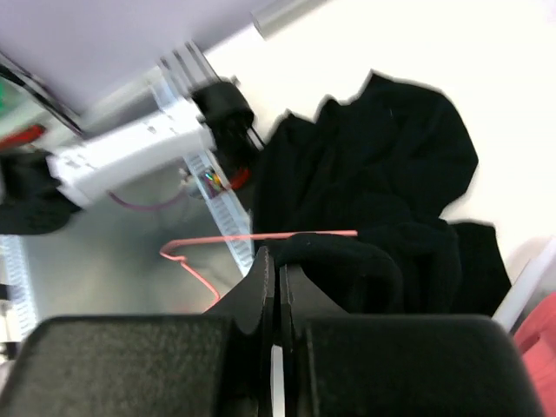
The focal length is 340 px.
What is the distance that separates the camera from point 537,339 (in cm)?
31.6

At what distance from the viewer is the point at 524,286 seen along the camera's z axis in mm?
332

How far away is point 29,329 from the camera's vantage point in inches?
21.20

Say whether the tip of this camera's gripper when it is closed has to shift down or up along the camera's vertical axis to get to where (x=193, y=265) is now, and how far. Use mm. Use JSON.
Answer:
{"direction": "down", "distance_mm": 62}

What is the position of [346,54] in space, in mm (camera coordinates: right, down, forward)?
(118, -288, 616)

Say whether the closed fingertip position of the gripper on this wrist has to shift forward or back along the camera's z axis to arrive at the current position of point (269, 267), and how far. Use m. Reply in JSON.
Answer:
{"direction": "back", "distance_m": 0.030}

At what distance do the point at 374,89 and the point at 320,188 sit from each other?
19.6cm

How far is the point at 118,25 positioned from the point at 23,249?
1.433 feet

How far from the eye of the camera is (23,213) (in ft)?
1.251

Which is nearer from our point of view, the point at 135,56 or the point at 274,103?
the point at 274,103

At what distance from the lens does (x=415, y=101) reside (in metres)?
0.520

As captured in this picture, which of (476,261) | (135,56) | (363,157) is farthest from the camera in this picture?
(135,56)

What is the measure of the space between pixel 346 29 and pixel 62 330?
71.7 centimetres

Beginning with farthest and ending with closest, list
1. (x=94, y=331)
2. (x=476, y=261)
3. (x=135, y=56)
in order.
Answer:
(x=135, y=56), (x=476, y=261), (x=94, y=331)

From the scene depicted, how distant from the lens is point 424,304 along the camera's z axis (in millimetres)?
405

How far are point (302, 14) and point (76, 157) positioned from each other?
51.0 centimetres

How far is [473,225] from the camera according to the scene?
0.457m

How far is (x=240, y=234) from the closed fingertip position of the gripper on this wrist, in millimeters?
382

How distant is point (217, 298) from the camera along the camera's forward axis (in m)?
0.494

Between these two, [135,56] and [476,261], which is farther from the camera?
[135,56]

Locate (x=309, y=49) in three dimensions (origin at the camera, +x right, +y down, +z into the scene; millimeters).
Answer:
(53, -308, 639)

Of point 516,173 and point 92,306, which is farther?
point 92,306

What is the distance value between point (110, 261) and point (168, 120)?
0.271 m

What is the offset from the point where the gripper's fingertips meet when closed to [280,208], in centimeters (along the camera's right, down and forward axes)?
(0.0, -2.6, 35.3)

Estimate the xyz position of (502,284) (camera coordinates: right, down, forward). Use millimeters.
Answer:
(280, 91, 426)

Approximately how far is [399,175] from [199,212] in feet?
1.029

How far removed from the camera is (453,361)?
0.031 m
